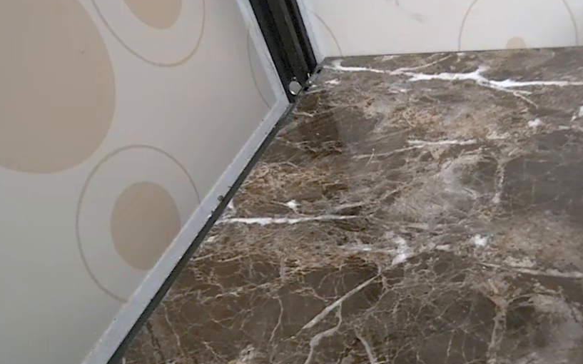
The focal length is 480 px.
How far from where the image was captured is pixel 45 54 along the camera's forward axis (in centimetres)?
33.4

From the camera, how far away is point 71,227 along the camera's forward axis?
34.0 cm

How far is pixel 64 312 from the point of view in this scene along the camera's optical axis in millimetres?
334

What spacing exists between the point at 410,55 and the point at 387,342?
10.70 inches

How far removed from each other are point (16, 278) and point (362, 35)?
1.066ft

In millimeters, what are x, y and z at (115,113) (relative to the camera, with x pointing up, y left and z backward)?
(38, 106, -369)

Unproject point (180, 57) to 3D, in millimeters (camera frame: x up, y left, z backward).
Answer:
(84, 74, -417)

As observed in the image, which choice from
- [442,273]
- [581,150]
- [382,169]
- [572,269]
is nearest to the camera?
[572,269]

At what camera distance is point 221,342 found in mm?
254

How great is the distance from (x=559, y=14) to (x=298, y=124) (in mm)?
233

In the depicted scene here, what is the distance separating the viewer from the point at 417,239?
25.7 centimetres

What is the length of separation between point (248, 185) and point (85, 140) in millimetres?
96

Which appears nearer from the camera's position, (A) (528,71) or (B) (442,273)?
(B) (442,273)

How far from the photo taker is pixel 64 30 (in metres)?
0.344

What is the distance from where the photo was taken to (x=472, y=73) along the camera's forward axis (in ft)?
1.197

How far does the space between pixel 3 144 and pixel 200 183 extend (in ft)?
0.462

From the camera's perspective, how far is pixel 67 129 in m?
0.342

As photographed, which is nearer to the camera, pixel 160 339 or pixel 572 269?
pixel 572 269

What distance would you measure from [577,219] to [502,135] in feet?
0.289

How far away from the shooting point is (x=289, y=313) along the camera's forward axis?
25.1 cm

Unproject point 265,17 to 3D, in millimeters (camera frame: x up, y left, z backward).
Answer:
(134, 15, -477)

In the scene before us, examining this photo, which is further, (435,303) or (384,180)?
(384,180)

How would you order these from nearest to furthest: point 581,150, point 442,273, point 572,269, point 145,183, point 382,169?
point 572,269 → point 442,273 → point 581,150 → point 382,169 → point 145,183
